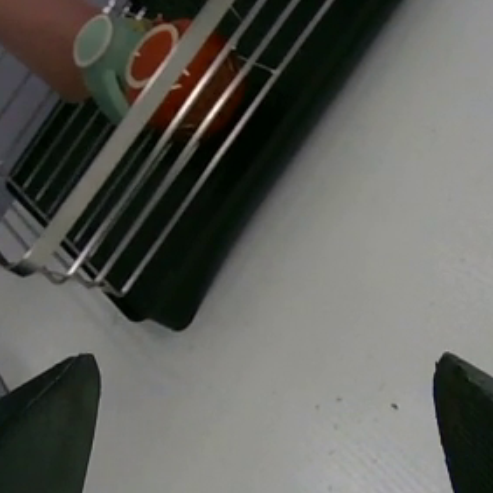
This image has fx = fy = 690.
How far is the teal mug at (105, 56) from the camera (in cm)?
51.2
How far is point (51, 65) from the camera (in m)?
0.580
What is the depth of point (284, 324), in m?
0.467
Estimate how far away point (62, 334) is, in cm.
61.0
